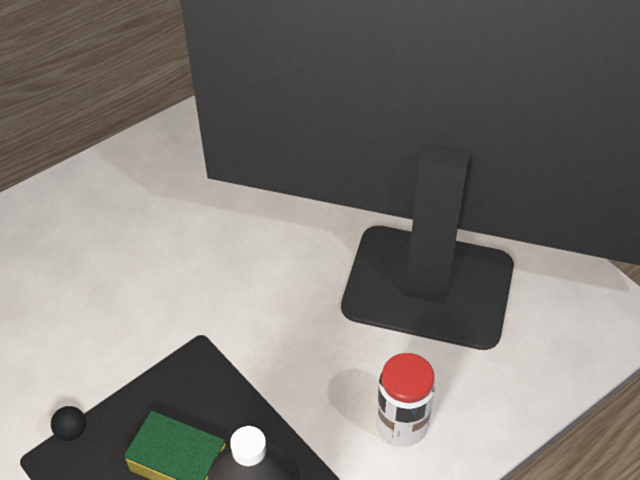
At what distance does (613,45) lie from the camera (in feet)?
3.011

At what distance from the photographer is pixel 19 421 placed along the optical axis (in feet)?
3.889

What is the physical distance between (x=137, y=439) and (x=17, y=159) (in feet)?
4.549

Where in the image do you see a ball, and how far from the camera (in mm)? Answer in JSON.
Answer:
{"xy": [68, 423], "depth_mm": 1137}

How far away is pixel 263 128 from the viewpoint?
45.06 inches

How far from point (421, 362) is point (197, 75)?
1.400 feet

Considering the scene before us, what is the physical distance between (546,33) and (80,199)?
776 millimetres

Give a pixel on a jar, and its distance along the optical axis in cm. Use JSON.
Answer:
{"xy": [405, 399], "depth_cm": 106.5}

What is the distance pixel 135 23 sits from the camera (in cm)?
264.9

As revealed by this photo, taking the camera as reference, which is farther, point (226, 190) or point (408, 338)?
point (226, 190)

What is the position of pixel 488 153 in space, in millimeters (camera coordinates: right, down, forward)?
(193, -99, 1075)

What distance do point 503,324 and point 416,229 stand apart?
0.672ft

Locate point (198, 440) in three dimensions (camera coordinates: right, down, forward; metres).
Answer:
(-0.145, 0.240, 1.120)

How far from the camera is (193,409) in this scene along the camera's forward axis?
1.191 metres

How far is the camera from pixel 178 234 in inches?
54.00

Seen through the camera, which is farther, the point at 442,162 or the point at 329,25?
the point at 442,162

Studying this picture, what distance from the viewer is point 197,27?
104.6cm

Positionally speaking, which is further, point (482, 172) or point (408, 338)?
point (408, 338)

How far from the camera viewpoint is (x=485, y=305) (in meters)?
1.276
